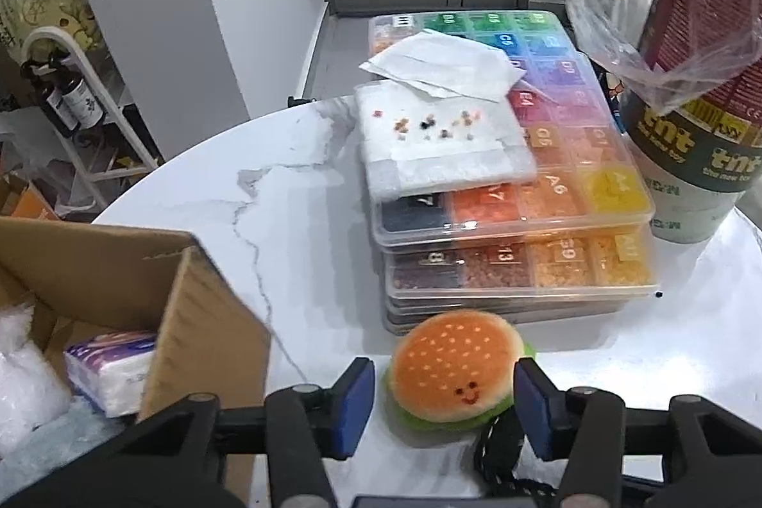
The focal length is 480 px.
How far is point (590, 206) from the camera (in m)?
0.208
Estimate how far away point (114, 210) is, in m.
0.275
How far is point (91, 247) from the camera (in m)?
0.151
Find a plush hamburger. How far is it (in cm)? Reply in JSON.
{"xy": [455, 380], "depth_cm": 19.1}
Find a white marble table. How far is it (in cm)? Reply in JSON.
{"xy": [740, 340], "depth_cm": 23.7}
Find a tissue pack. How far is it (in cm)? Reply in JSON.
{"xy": [108, 369], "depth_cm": 13.5}
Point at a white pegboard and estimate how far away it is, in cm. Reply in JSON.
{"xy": [439, 147], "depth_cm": 21.2}
